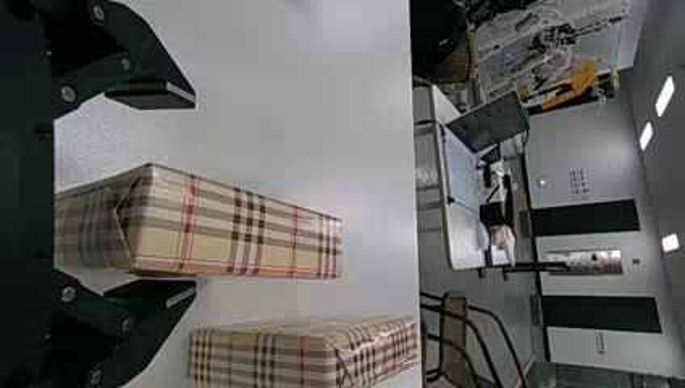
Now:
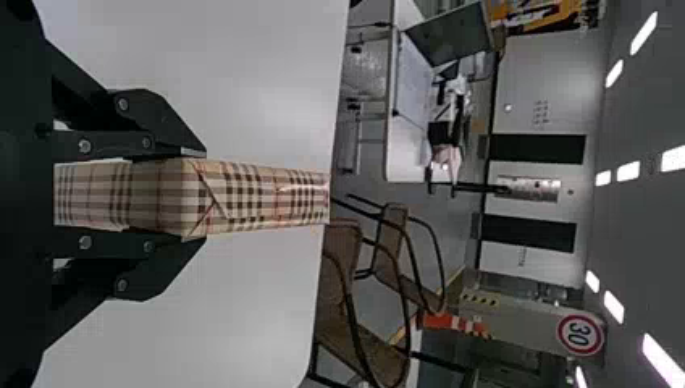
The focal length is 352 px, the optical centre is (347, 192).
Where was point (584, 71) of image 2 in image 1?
[613, 138]
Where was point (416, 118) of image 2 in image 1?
[468, 203]
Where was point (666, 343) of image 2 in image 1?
out of view
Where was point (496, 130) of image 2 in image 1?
[535, 205]
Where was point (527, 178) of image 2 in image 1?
[581, 251]
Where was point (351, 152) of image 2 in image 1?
hidden
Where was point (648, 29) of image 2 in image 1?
[668, 92]
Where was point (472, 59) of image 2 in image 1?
[511, 140]
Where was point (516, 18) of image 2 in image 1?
[531, 100]
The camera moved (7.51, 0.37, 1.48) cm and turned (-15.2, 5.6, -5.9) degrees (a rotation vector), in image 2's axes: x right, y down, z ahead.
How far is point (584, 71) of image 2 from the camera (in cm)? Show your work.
In image 1: (613, 138)
Lens distortion: small
Corrected for the turn = (613, 138) rotated by (15.2, -5.6, 5.9) degrees = (586, 70)
Shift in x = 586 - 584 = 2 px, too small to triangulate
Depth ≈ 817.2 cm
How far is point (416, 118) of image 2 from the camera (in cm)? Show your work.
In image 1: (468, 203)
Lens distortion: small
Corrected for the turn = (468, 203) rotated by (15.2, -5.6, 5.9) degrees = (436, 120)
Shift in x = 436 - 416 = 20 px
Pixels from centre = 436 - 347 = 89 px
Depth = (focal length * move right - pixels from centre * move ahead) / shift = (352 * 7.51 - 89 * 1.48) / 20 = (2643.52 - 131.72) / 20 = 2511.8 / 20 = 125.6 cm
